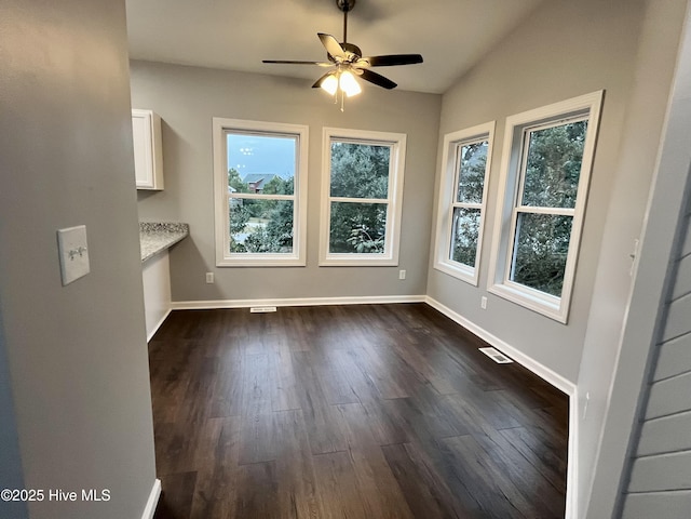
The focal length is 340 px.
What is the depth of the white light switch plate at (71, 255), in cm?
81.9
